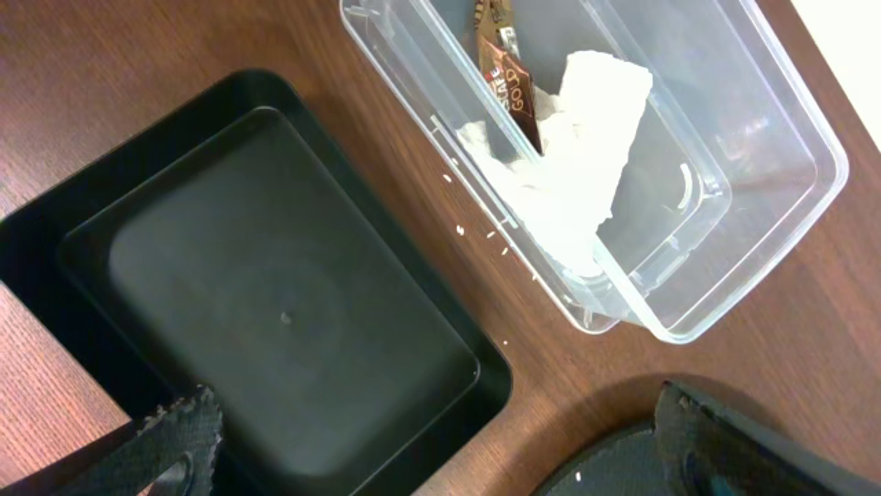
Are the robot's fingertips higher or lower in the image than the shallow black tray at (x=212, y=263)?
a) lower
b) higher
a

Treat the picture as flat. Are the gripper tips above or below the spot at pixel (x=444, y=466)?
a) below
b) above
b

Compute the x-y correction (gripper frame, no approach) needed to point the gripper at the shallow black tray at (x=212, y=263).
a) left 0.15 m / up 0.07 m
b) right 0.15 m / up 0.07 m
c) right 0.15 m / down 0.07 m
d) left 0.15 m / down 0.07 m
d

